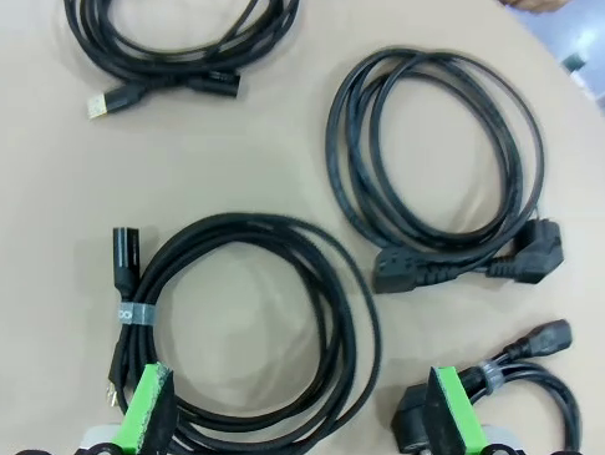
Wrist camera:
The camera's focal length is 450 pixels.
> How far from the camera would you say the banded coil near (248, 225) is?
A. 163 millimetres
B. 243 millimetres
B. 243 millimetres
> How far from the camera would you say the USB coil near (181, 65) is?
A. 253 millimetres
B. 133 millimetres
A. 253 millimetres
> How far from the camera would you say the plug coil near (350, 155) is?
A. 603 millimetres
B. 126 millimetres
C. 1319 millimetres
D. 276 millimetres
D. 276 millimetres
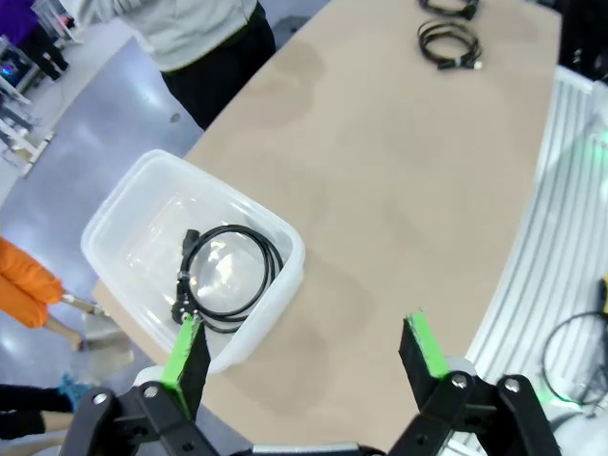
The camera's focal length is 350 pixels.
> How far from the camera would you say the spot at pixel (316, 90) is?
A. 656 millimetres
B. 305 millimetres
A. 656 millimetres
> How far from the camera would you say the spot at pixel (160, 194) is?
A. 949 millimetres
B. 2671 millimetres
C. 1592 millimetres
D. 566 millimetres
D. 566 millimetres
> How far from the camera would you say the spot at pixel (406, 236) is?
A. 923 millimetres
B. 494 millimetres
B. 494 millimetres
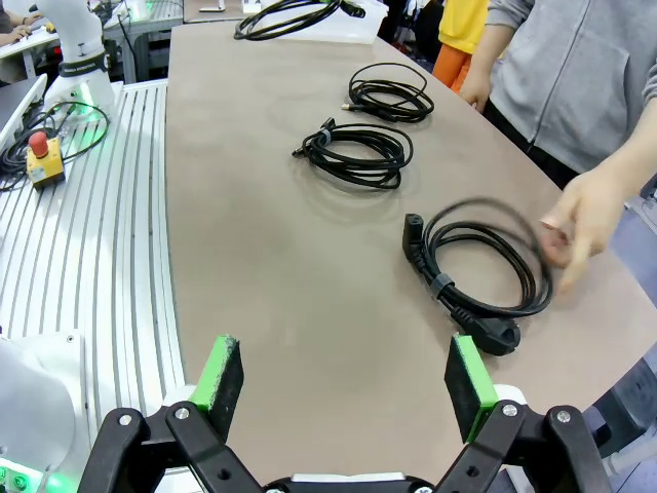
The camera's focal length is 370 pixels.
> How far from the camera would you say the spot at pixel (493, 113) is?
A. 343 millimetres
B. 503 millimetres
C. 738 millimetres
C. 738 millimetres
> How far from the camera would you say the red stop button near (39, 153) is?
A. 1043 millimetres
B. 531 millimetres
B. 531 millimetres
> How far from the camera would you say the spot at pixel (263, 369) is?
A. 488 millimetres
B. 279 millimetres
B. 279 millimetres
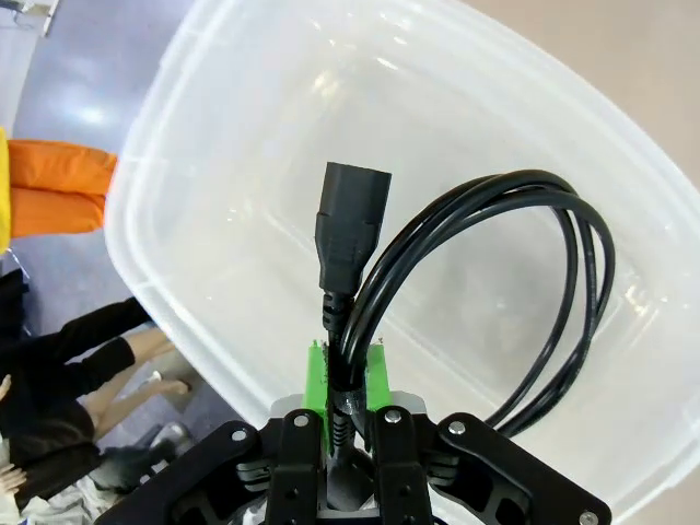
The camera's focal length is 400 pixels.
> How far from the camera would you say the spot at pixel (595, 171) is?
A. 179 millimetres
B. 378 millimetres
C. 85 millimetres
A. 179 millimetres
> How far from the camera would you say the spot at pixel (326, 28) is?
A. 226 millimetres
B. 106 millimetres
A. 226 millimetres
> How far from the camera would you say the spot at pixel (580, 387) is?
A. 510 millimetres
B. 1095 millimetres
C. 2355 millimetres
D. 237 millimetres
D. 237 millimetres
